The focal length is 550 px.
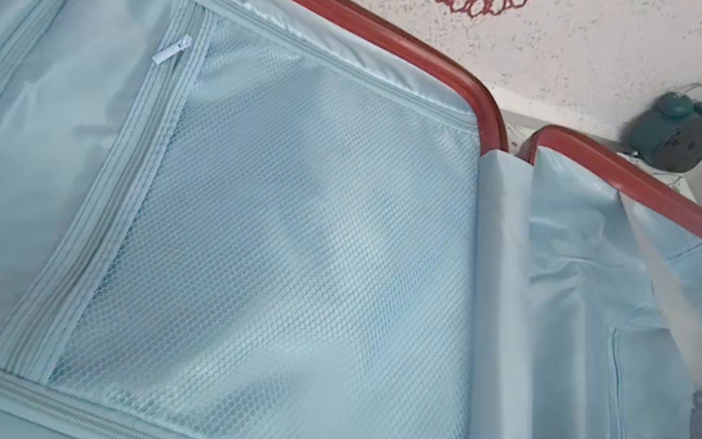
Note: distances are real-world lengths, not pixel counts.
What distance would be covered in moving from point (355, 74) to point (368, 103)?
0.092 feet

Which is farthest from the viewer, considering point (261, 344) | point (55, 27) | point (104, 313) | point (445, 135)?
point (445, 135)

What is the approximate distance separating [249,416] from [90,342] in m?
0.086

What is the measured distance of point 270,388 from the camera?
11.19 inches

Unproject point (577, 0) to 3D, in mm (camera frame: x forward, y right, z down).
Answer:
(655, 245, -227)

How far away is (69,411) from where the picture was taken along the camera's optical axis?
0.228 metres

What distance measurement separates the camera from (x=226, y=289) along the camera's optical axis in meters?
0.299

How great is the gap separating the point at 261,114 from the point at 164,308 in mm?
156

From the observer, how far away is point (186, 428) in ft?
0.829

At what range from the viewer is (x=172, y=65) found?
0.368 metres

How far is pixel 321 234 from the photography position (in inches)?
13.62

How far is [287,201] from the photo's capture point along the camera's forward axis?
34.8cm

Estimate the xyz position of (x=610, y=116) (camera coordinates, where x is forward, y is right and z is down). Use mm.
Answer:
(814, 348, -132)

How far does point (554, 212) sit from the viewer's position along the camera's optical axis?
1.661 feet

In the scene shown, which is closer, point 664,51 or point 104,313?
point 104,313

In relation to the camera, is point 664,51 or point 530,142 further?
point 664,51

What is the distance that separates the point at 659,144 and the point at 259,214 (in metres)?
0.661
